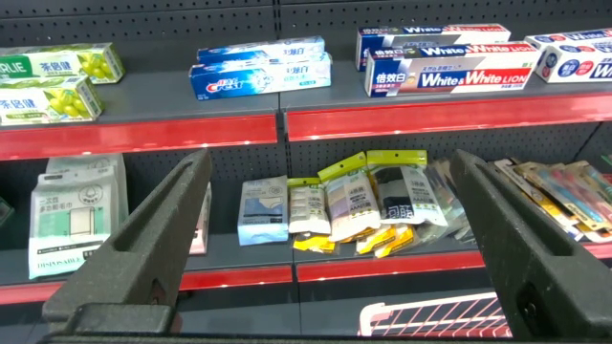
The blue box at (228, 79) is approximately 0.05 meters in width.
